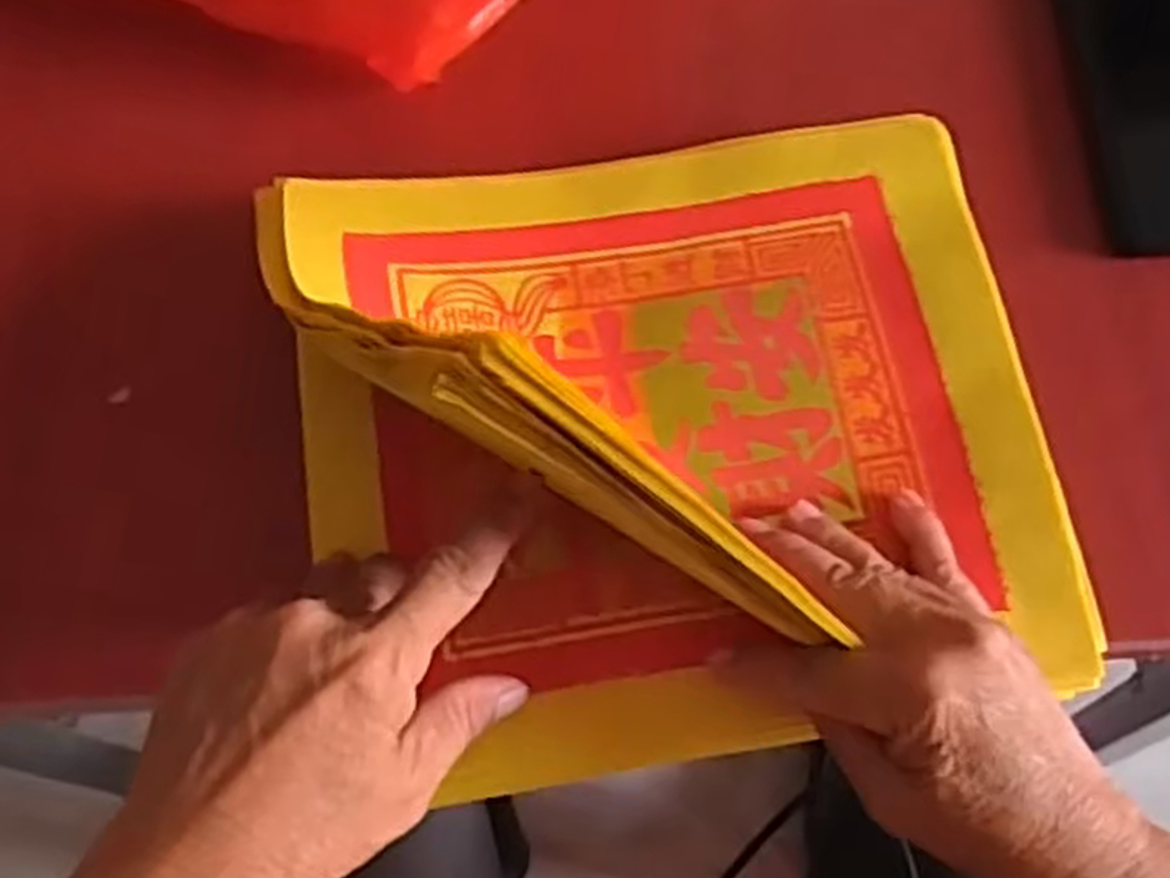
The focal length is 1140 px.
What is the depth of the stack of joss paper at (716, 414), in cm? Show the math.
Endpoints: (307, 525), (1034, 398)
Actual size ≈ 23.1 cm
Size in pixels = √((1034 - 307)² + (525 - 398)²) = 738 px
Distance = focal length · actual size / size in pixels = 1140 · 23.1 / 738 = 35.7 cm
